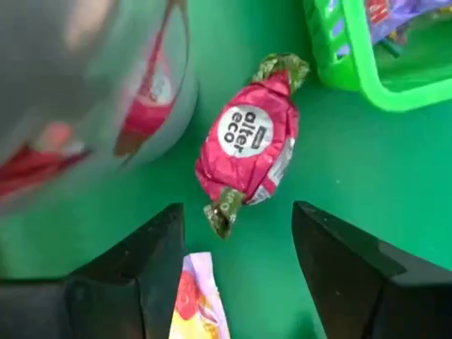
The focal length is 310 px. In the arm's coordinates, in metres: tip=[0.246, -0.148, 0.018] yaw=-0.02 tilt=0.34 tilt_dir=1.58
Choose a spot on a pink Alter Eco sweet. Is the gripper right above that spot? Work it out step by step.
Pink Alter Eco sweet: at (248, 141)
Spot straight below the gripper: (235, 220)
Offset right in the picture ≈ 0.005 m
Offset up in the picture ≈ 0.029 m
Picture right, in the arm's axes = (cos(yaw), sin(yaw)) = (cos(-0.02), sin(-0.02)) = (1.000, -0.020)
Picture up, in the arm's axes = (-sin(yaw), cos(yaw)) = (0.020, 1.000)
Move = offset right × picture right + offset up × picture up = 0.005 × (1.000, -0.020) + 0.029 × (0.020, 1.000) = (0.006, 0.029) m
Goal = tip + move = (0.246, -0.148) + (0.006, 0.029) = (0.252, -0.119) m
Length of the move = √(0.006² + 0.029²) = 0.030 m
Lined up (within 0.02 m)? 0.030 ≥ 0.02, so no
